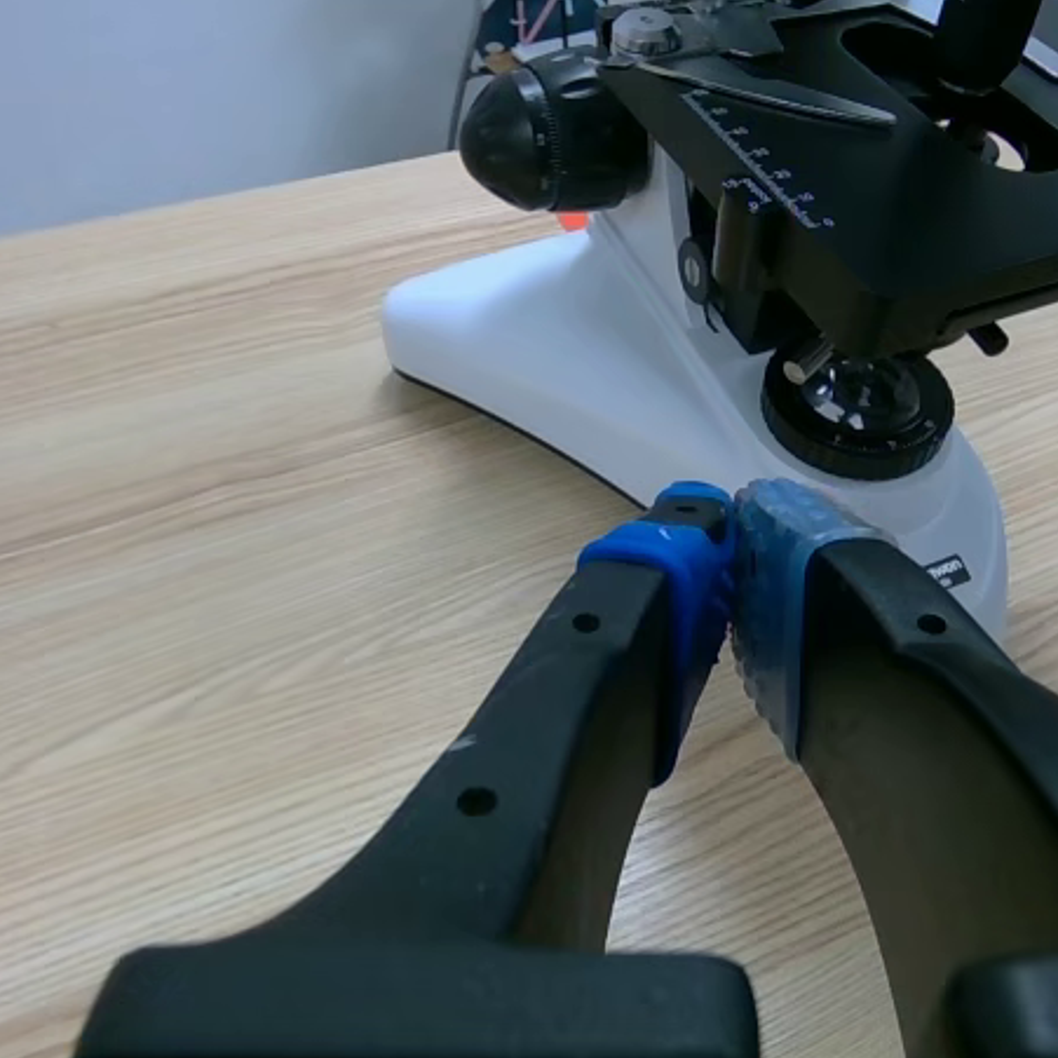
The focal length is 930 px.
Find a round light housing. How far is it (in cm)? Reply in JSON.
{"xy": [862, 414], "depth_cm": 30.1}
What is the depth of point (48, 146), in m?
1.14
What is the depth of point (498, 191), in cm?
32.6
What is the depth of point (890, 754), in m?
0.09
